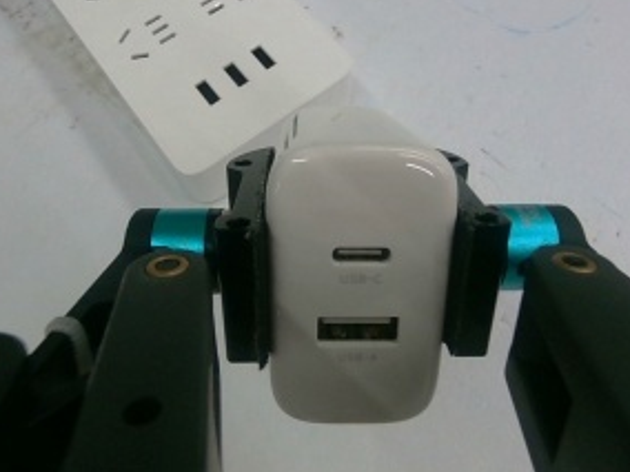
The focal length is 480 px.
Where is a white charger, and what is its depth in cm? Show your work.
Location: (360, 200)
Opposite edges: (271, 265), (446, 265)
Apparent span = 446 - 271 = 175 px
Real span ≈ 3.2 cm
Depth = focal length × real span / apparent span = 480 × 3.2 / 175 = 8.8 cm
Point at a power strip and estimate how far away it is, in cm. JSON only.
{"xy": [216, 56], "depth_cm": 20.4}
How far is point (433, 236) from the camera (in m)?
0.085
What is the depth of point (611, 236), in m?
0.201
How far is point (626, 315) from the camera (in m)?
0.064
